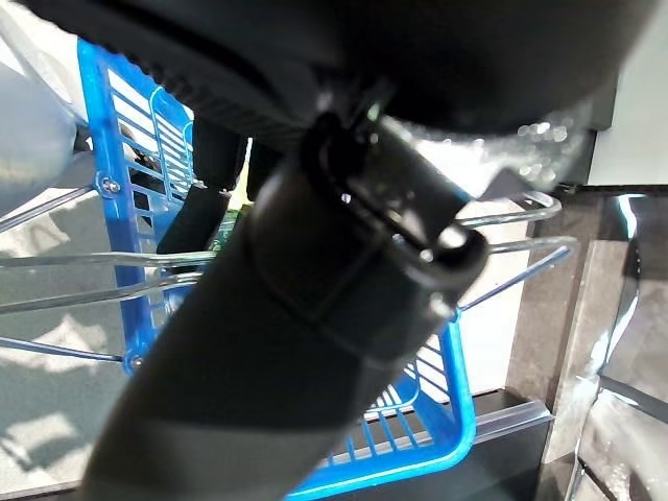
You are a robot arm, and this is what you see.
the point at column 633, row 121 observed depth: 57 centimetres
the point at column 87, row 319 distance to camera: 48 centimetres
the point at column 612, row 459 camera range: 78 centimetres
depth to the point at column 577, row 346: 74 centimetres
the point at column 570, row 281 range from camera: 73 centimetres
